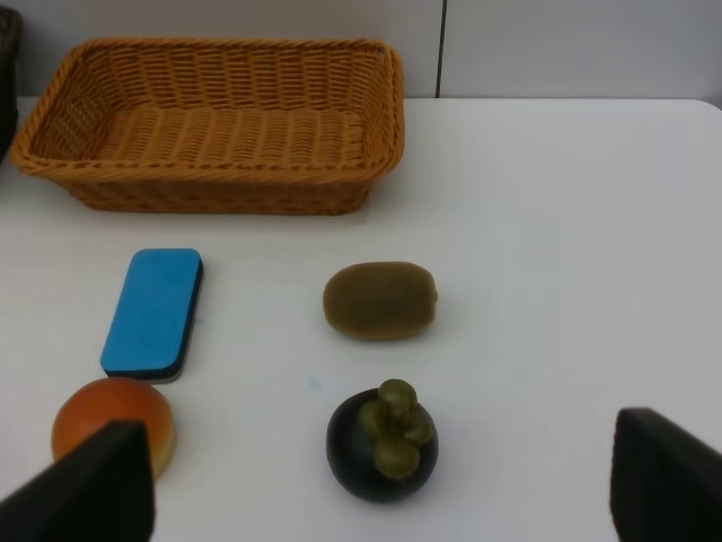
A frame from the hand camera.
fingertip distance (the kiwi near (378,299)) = 33.3 cm
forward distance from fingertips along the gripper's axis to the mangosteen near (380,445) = 20.1 cm
